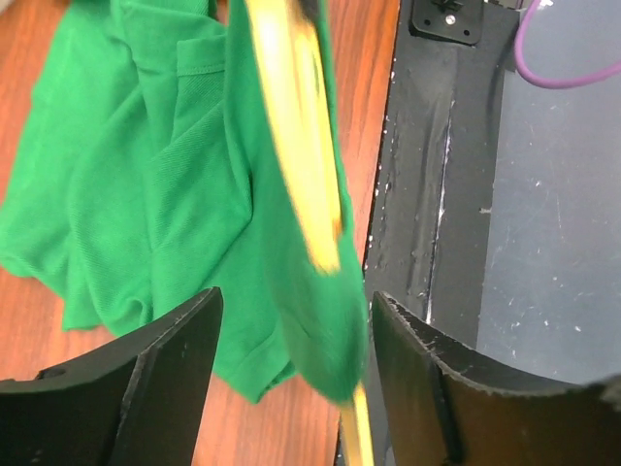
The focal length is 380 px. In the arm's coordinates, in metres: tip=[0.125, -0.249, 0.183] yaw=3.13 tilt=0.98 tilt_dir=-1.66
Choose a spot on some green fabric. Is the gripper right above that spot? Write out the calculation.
Green fabric: at (147, 199)
Going straight down, the gripper lands at: (280, 292)
Gap right in the image ≈ -0.097 m
Gap up in the image ≈ 0.067 m
Image right, in the arm's axes = (cos(yaw), sin(yaw)) = (cos(3.13), sin(3.13)) = (-1.000, 0.012)
Image up, in the arm's axes = (-sin(yaw), cos(yaw)) = (-0.012, -1.000)
Move = gap right × image right + gap up × image up = -0.097 × (-1.000, 0.012) + 0.067 × (-0.012, -1.000) = (0.096, -0.068) m
New position = tip + move = (0.125, -0.249) + (0.096, -0.068) = (0.221, -0.317) m
Distance to move = √(0.096² + (-0.068)²) = 0.118 m
Lined up (within 0.02 m)? 0.118 ≥ 0.02, so no
